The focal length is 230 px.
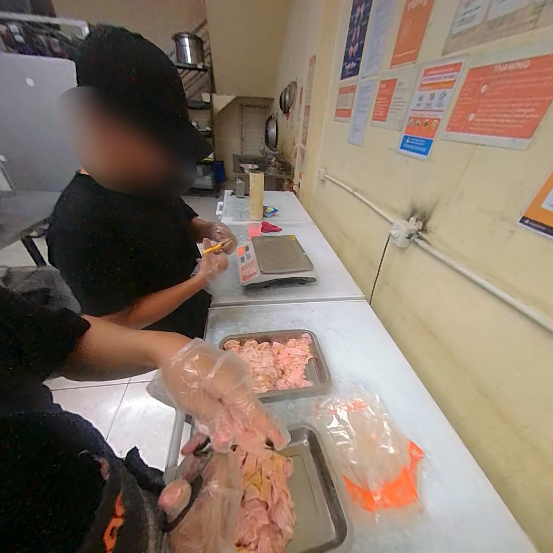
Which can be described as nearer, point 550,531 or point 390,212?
point 550,531

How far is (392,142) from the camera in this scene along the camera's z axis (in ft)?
3.447

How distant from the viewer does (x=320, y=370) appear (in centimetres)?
73.7

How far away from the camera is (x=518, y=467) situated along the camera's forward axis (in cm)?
60.7

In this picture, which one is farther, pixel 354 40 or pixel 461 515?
pixel 354 40

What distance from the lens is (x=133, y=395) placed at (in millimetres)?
1422

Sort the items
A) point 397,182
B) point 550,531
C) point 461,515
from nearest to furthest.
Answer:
1. point 461,515
2. point 550,531
3. point 397,182

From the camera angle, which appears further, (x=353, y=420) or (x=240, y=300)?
(x=240, y=300)

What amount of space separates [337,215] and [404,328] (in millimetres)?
880

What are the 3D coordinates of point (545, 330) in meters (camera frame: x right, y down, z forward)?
(0.637, 0.129, 0.556)

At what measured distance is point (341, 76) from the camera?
1.552 metres

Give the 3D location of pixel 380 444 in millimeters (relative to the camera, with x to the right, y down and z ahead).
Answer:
(232, 373, 522)

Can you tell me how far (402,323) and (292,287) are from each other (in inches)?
19.80

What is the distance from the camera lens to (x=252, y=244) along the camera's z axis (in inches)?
46.38

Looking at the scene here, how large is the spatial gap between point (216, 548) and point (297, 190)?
8.178 feet

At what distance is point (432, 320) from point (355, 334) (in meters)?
0.315

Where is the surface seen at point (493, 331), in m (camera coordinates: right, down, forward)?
(0.636, 0.162, 0.689)

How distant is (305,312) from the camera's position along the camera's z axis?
93.9 centimetres

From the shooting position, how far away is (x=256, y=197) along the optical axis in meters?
1.661

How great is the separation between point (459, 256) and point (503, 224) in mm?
164

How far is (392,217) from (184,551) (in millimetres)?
1161

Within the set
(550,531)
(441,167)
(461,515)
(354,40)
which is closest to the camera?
(461,515)

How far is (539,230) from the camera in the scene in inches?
22.02
